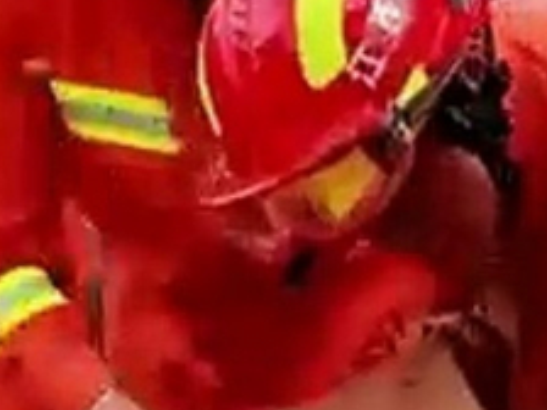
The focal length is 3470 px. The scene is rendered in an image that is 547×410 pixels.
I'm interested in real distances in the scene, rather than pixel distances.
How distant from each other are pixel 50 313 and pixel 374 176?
554 mm

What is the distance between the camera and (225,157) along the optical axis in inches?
105

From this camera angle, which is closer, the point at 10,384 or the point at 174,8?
the point at 174,8

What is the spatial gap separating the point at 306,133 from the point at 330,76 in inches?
2.0

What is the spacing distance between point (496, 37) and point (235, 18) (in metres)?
0.25

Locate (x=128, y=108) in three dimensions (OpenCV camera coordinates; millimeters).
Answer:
(-132, -88, 3156)

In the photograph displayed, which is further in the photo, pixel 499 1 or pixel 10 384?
pixel 10 384

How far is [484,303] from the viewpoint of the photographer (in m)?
2.78

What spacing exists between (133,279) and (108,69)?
0.20m

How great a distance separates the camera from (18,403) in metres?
3.74

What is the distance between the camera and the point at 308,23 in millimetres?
2569

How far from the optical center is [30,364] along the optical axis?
3.05 metres

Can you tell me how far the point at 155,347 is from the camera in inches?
124

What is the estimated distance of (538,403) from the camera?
2.87 m

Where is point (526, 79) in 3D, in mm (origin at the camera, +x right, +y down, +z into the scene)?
(201, -100, 2768)

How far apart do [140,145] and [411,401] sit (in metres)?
0.99

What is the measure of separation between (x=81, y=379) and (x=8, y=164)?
0.24m

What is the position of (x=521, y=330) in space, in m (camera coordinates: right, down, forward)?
(0.20, 0.10, 2.82)

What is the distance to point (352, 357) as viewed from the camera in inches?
117

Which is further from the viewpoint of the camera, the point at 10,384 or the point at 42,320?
the point at 10,384

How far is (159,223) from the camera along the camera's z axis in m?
3.16
